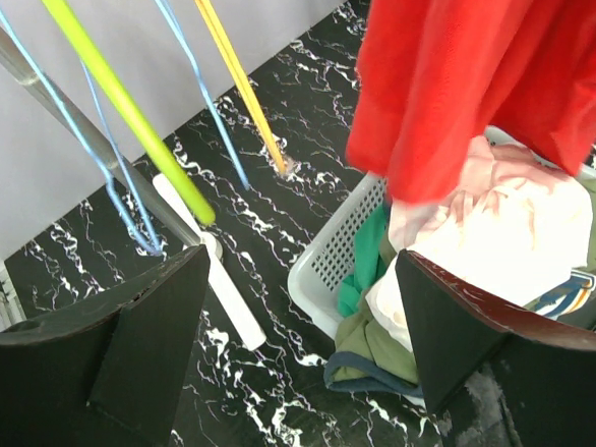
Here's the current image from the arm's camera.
From the fingertips, the distance to the green garment at (369,266) comes to 374 mm.
The basket at (317,274) sits 377 mm from the gripper's fingertips.
